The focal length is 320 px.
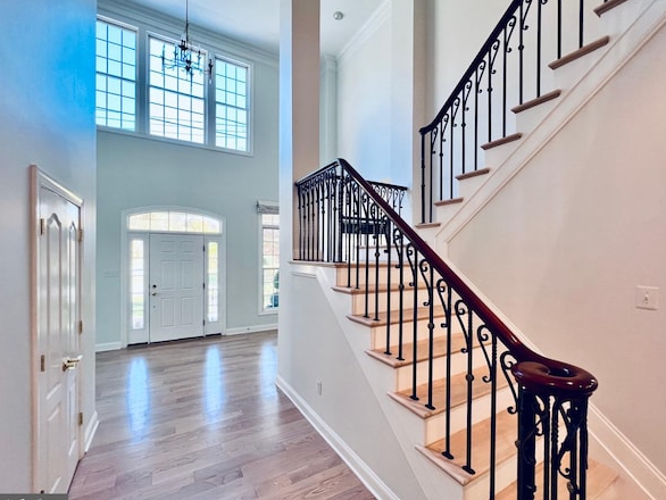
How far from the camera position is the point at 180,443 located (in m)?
2.72

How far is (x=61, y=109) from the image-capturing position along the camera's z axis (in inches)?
83.1

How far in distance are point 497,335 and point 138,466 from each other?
8.93 ft

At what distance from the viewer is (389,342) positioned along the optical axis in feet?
6.93

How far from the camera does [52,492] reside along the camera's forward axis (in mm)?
1884

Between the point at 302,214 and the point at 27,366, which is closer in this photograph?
the point at 27,366

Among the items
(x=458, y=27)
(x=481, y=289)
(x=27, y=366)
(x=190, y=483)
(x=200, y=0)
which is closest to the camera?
(x=27, y=366)

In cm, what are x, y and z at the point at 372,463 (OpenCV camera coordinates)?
(27, 146, 219)

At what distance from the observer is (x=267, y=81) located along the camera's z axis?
7000 millimetres

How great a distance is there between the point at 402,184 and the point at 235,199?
348 centimetres

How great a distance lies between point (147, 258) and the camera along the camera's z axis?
19.2ft

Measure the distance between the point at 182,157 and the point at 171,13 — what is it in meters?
2.58

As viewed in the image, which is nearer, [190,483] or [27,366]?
[27,366]

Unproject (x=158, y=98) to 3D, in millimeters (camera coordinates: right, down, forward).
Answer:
(-3259, -2845, 6121)

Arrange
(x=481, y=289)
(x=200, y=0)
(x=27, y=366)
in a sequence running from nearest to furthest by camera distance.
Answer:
(x=27, y=366) < (x=481, y=289) < (x=200, y=0)

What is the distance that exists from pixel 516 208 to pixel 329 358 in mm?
1946

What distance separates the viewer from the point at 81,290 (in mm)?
2601

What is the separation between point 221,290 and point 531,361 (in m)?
6.03

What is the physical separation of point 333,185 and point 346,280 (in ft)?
2.87

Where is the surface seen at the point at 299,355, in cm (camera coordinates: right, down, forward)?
(-34, 108, 332)

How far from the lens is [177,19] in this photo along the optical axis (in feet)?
20.0

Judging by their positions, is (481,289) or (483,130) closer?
(481,289)

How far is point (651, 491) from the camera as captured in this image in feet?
5.62
